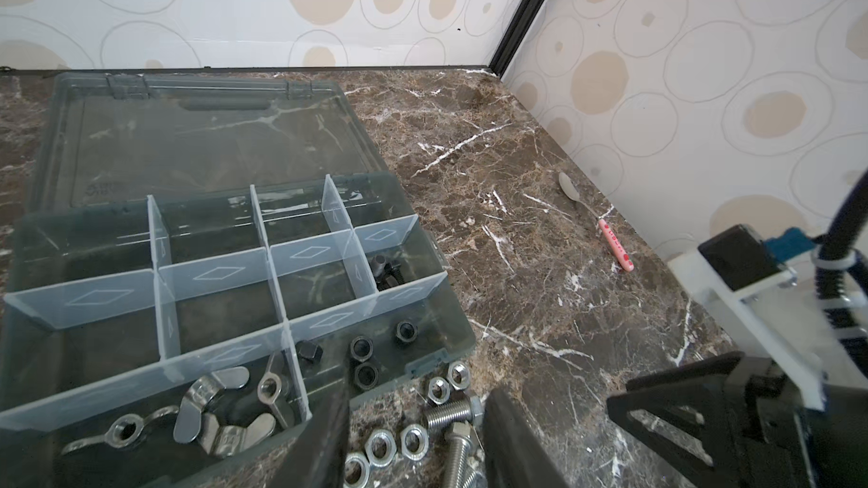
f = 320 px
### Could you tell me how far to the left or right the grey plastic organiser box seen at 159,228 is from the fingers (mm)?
203 millimeters to the left.

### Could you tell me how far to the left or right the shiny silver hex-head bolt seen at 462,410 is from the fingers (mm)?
42 millimeters to the right.

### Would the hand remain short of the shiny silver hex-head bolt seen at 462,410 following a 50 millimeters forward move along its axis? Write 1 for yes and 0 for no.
1

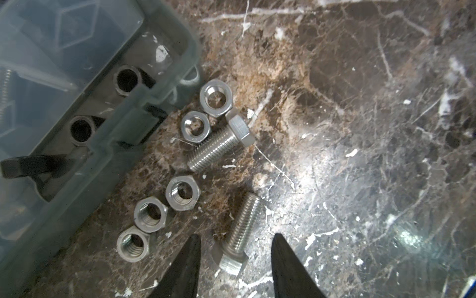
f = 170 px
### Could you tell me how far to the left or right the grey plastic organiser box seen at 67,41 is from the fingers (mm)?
96 millimeters to the left.

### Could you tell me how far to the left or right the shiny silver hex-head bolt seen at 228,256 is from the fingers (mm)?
4 millimeters to the left.

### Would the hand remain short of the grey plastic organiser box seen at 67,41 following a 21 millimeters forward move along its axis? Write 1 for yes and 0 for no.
1

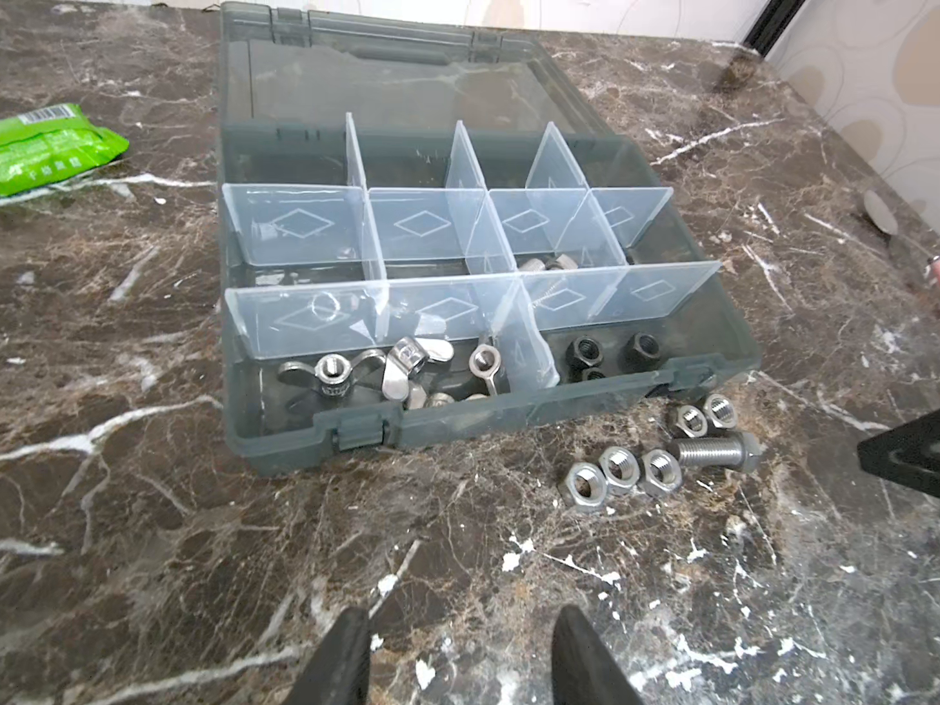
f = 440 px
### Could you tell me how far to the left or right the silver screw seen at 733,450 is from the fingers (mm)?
170 millimeters to the right.

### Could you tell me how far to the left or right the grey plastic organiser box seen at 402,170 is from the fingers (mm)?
37 millimeters to the left.

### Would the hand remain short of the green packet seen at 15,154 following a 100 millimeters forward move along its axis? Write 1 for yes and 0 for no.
1

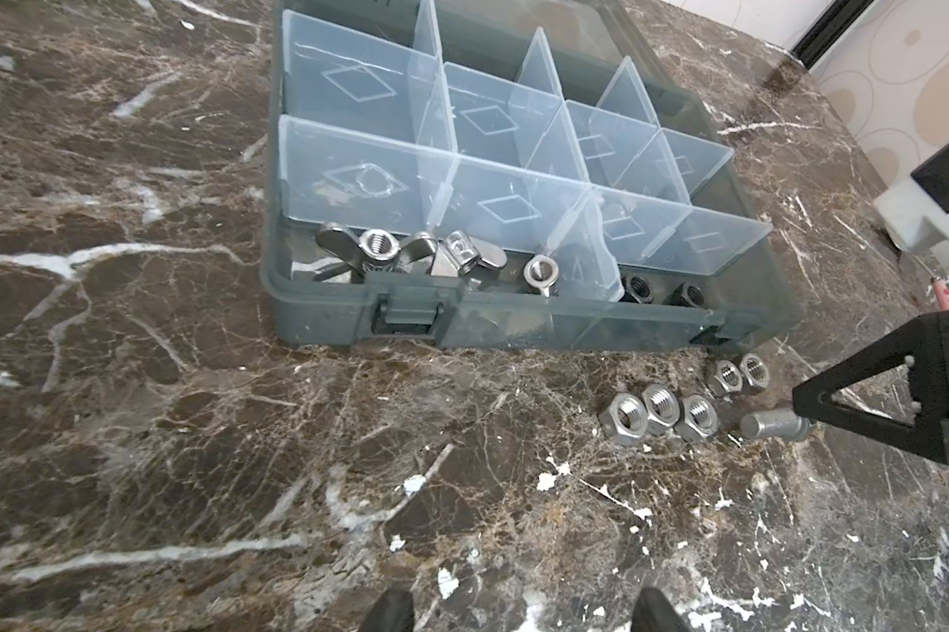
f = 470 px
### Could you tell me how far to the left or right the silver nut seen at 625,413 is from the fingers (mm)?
61 millimeters to the right.

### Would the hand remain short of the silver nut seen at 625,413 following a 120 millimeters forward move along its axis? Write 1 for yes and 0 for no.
1

